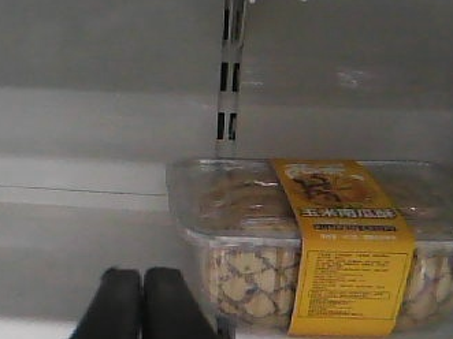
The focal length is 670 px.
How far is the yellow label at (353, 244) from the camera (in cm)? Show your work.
Real size ≈ 7.2 cm
Endpoints: (303, 250), (413, 239)
Size in pixels = √((413 − 303)² + (250 − 239)²) = 111 px
Depth = focal length × real size / size in pixels = 670 × 7.2 / 111 = 43.5 cm
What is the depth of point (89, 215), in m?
0.683
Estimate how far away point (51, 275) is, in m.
0.579
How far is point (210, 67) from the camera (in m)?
0.639
